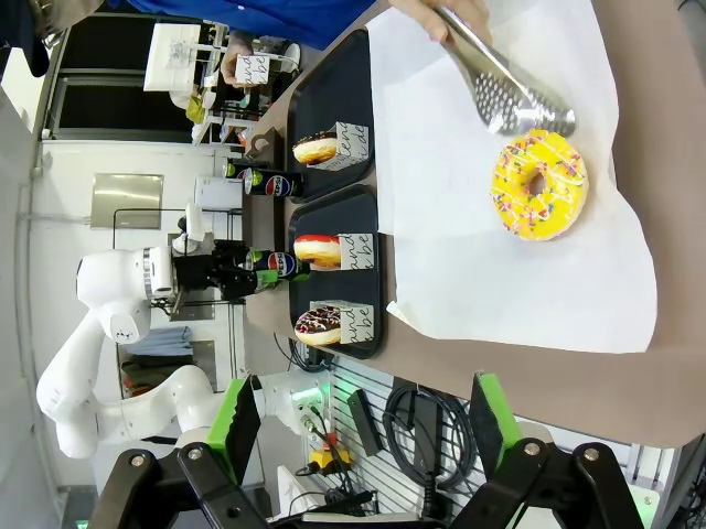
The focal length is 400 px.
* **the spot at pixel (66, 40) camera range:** 2.87 metres.
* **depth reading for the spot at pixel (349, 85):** 0.63 metres.
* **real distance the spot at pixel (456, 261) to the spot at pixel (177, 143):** 3.99 metres.
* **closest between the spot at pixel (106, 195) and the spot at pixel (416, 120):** The spot at pixel (416, 120).
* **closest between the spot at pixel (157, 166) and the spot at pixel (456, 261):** The spot at pixel (456, 261).
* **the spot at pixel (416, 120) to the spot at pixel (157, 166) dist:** 3.86 metres.
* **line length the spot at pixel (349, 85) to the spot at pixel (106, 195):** 3.64 metres.
